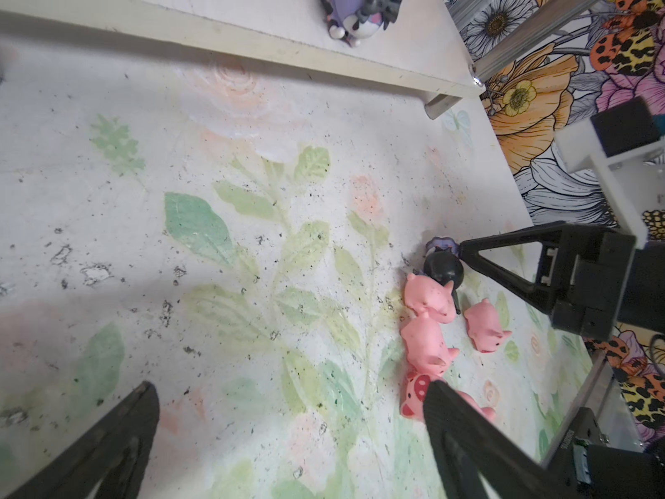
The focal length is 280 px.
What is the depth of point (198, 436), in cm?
13.6
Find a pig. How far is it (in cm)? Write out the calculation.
Pixel: (488, 335)
Edge pixels: (470, 337), (499, 318)
Size in pixels = sqrt((499 - 470)**2 + (337 - 318)**2) = 35 px
Physical size ~ 3.3 cm
Distance from the camera = focal length * physical size / size in pixels = 280 * 3.3 / 35 = 26.4 cm
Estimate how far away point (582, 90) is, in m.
0.521
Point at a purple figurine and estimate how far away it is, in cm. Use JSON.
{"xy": [355, 18], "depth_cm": 17.1}
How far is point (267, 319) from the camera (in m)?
0.174
